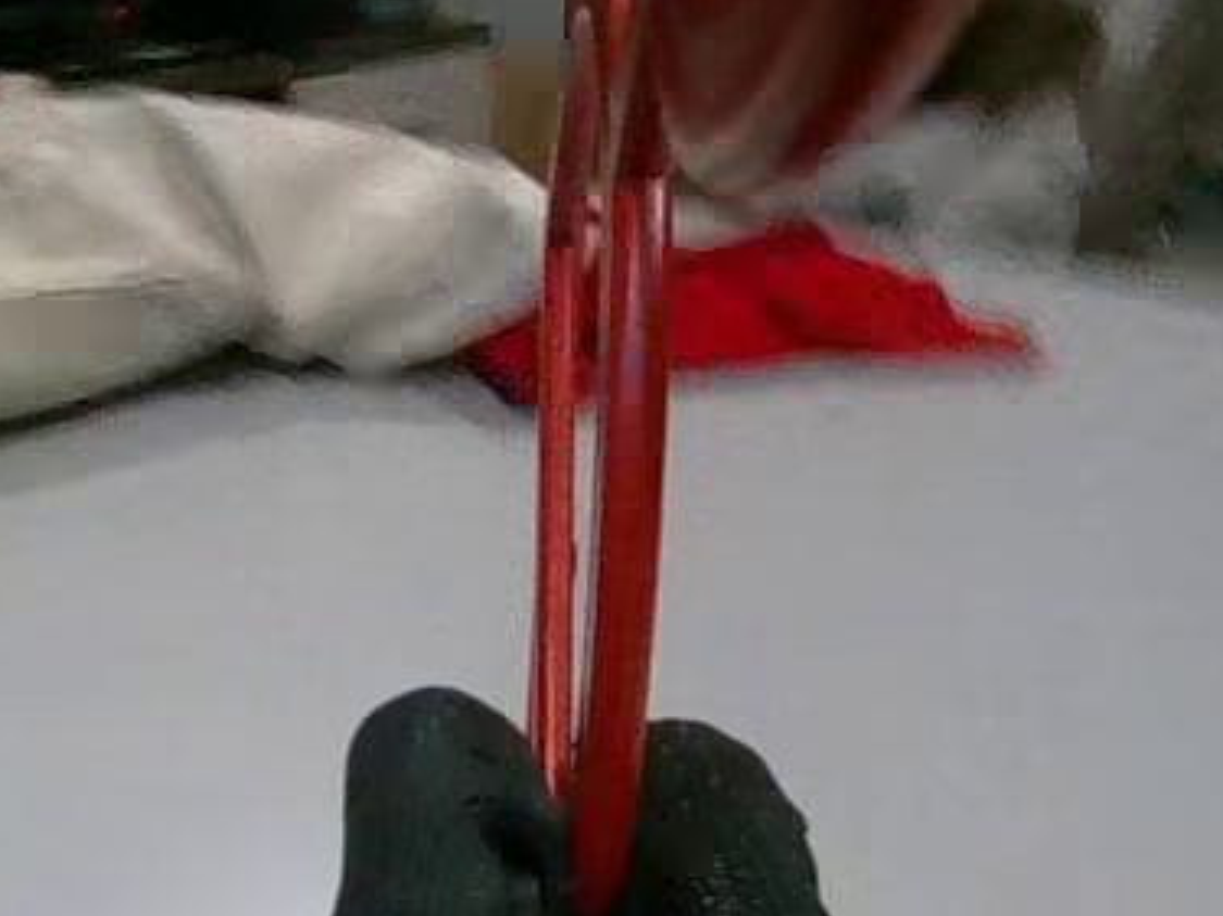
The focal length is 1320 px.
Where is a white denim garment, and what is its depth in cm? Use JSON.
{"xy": [14, 255], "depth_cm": 41.6}
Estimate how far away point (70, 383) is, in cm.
44.2
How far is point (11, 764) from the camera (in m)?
0.282
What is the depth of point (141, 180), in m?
0.436
